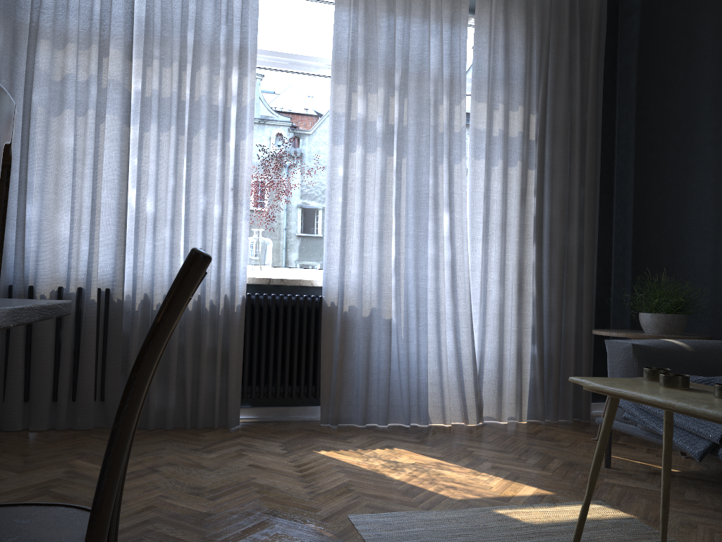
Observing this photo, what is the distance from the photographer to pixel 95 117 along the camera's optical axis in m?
3.33

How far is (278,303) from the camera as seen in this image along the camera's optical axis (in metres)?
3.58

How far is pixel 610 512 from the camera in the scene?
2.26 metres

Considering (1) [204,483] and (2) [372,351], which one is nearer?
(1) [204,483]

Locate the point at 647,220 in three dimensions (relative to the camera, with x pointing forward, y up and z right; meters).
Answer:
(4.01, 0.39, 1.84)

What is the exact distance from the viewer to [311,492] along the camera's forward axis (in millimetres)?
2382

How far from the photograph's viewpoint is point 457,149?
149 inches

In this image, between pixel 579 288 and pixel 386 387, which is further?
pixel 579 288

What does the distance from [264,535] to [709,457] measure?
1626 millimetres

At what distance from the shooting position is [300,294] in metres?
3.74

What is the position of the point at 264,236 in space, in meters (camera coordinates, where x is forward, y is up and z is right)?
(3.90, 0.28, -0.61)

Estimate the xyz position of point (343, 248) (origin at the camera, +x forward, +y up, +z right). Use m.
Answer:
(3.59, 0.19, -0.10)

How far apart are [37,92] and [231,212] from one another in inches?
45.6

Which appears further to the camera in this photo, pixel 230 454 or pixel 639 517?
pixel 230 454

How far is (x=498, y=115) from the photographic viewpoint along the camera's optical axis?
3.86 meters

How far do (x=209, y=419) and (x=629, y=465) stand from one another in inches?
84.7

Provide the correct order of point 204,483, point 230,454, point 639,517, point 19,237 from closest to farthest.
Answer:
point 639,517, point 204,483, point 230,454, point 19,237

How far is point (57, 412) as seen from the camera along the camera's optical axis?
10.6ft

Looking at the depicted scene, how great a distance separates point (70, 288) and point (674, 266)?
3.44 m

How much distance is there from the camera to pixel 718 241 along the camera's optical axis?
3459 mm

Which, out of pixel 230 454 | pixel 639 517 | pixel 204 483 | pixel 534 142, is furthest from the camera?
pixel 534 142

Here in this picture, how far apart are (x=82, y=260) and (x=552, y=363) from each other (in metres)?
2.84

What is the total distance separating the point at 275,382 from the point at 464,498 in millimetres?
1528
